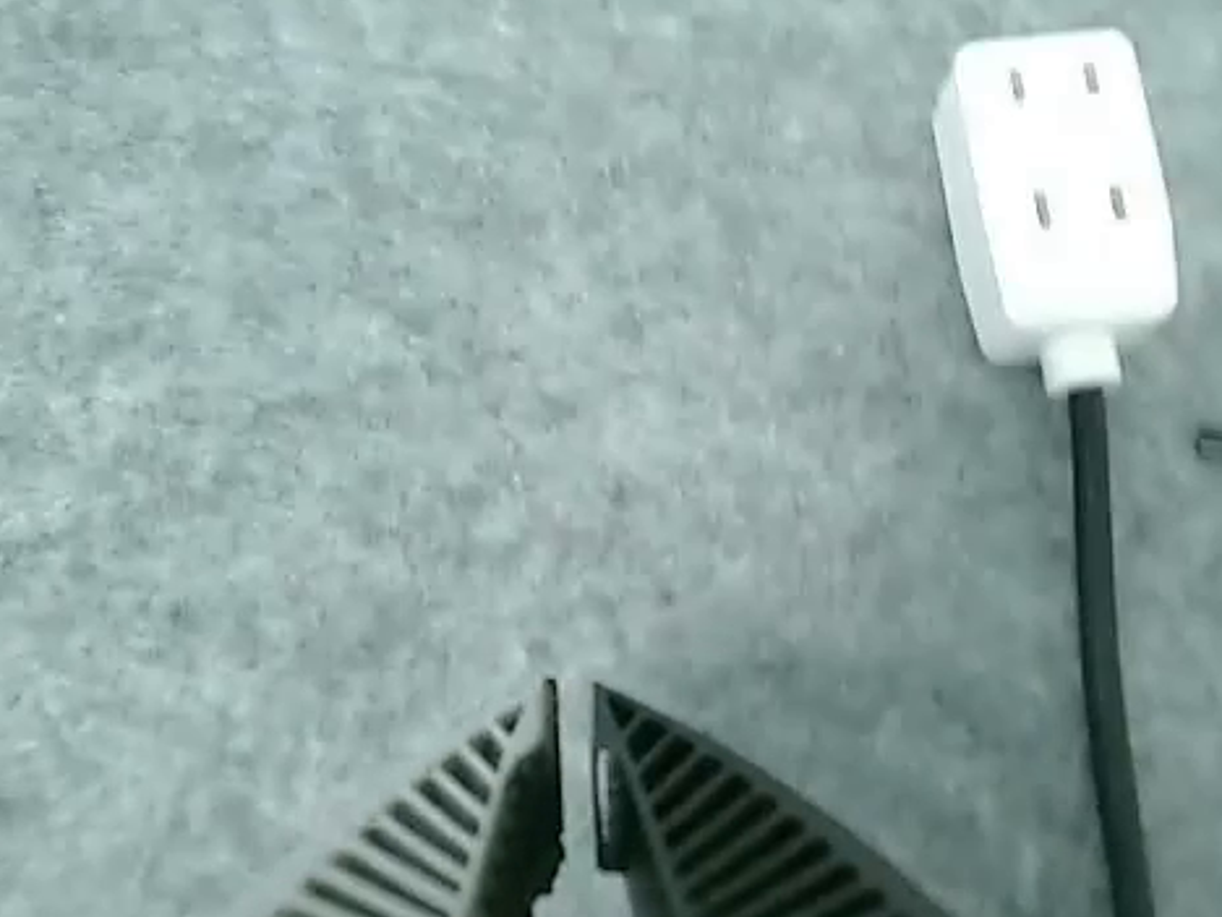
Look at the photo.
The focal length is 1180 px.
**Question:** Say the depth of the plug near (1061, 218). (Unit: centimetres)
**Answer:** 15.3 centimetres

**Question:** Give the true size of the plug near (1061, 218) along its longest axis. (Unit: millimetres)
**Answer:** 47 millimetres

